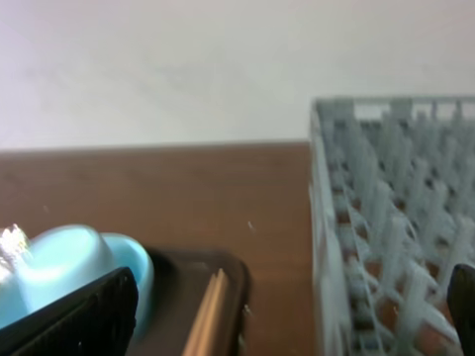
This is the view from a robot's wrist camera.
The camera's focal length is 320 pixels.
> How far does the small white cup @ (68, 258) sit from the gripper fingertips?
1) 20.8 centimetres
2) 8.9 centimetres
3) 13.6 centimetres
1)
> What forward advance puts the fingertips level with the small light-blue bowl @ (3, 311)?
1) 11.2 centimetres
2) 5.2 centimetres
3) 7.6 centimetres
1)
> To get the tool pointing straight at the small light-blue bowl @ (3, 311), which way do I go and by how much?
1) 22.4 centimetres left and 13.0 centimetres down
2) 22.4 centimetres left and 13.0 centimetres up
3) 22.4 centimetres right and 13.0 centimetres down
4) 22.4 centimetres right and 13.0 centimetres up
1)
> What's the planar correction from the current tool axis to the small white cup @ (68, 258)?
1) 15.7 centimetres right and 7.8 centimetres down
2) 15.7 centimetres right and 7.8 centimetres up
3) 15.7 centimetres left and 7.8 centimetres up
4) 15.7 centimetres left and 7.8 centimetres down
4)
